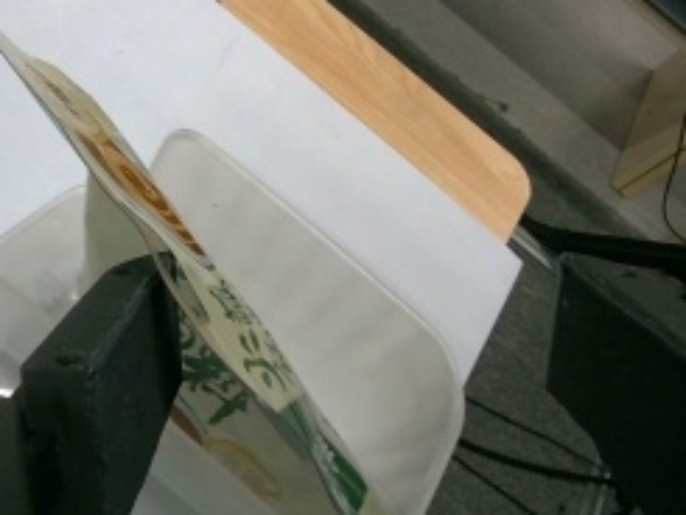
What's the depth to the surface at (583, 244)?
1.211 meters
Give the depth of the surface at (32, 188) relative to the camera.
0.249 meters
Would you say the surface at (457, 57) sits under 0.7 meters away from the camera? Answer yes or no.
No
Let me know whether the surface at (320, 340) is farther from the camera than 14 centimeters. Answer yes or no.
Yes
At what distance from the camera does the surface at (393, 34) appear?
1.378 meters
